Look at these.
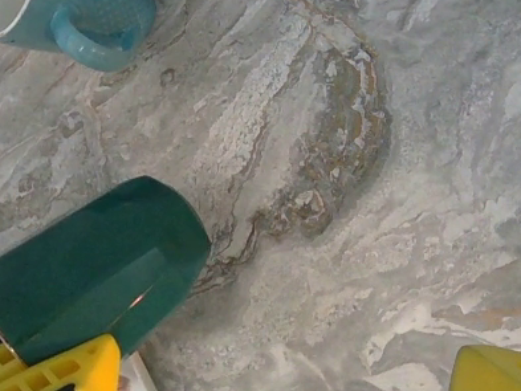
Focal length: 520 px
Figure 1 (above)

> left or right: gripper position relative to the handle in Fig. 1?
right
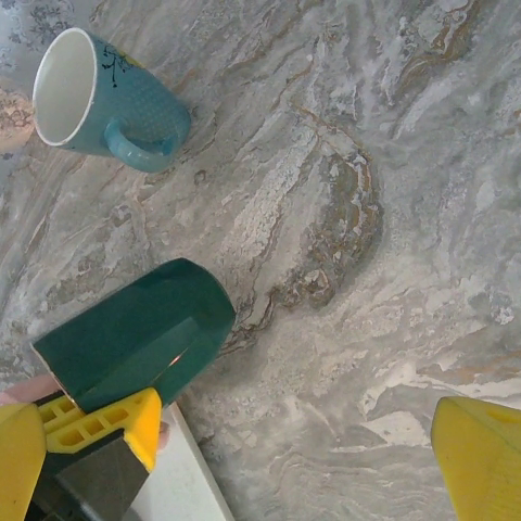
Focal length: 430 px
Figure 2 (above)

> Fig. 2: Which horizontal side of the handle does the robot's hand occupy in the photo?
right
